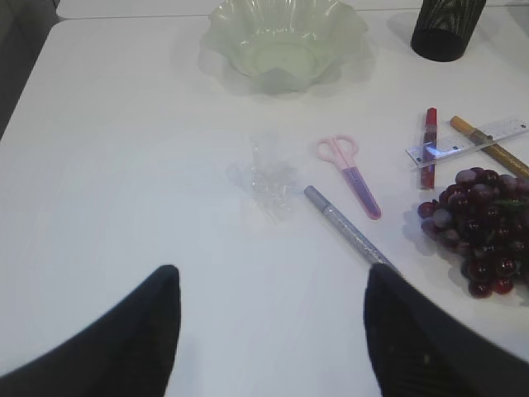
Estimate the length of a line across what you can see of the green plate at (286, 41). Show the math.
Physical size ≈ 20.8 cm
Edges: (211, 46), (363, 46)
Apparent size = 363 − 211 = 152 px
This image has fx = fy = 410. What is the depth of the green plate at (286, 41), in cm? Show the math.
Depth = focal length × physical size / apparent size = 410 × 20.8 / 152 = 56.1 cm
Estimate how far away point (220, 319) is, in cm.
35.7
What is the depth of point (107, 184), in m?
0.45
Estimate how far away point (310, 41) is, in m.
0.61
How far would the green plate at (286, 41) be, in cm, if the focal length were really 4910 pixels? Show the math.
Depth = focal length × physical size / apparent size = 4910 × 20.8 / 152 = 671.9 cm
